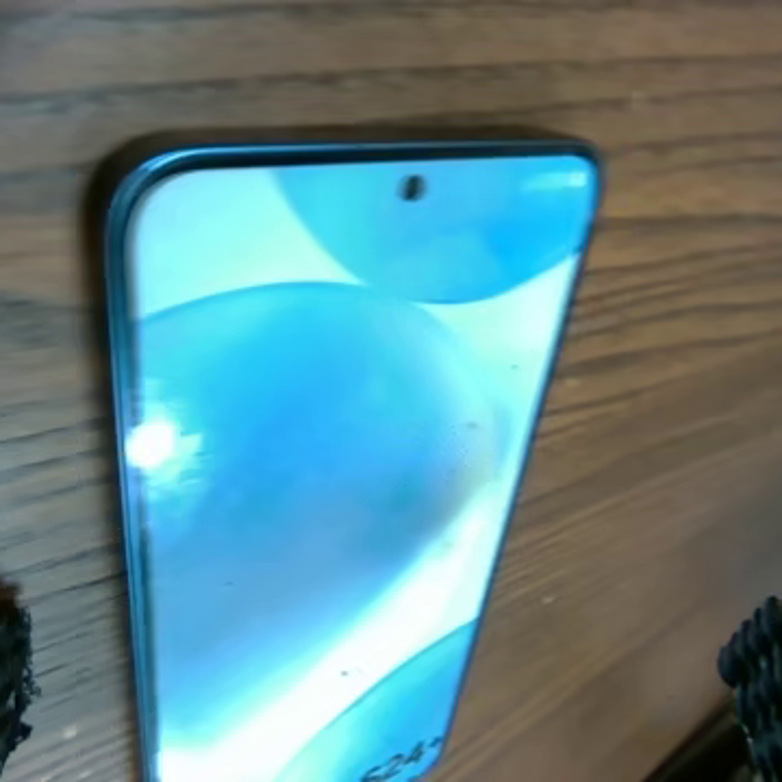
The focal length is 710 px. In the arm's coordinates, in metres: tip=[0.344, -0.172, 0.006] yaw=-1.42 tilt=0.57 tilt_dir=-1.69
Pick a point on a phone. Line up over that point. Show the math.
Phone: at (342, 274)
Spot straight below the gripper: (288, 556)
Error right in the picture ≈ 0.010 m
Error up in the picture ≈ 0.044 m
Picture right, in the arm's axes = (cos(yaw), sin(yaw)) = (cos(-1.42), sin(-1.42)) = (0.150, -0.989)
Picture up, in the arm's axes = (-sin(yaw), cos(yaw)) = (0.989, 0.150)
Move = error right * picture right + error up * picture up = 0.010 * (0.150, -0.989) + 0.044 * (0.989, 0.150) = (0.045, -0.003) m
New position = tip + move = (0.344, -0.172) + (0.045, -0.003) = (0.389, -0.175) m
Distance to move = sqrt(0.045^2 + (-0.003)^2) = 0.045 m
Lined up to begin with (within 0.02 m)? 0.045 >= 0.02, so no
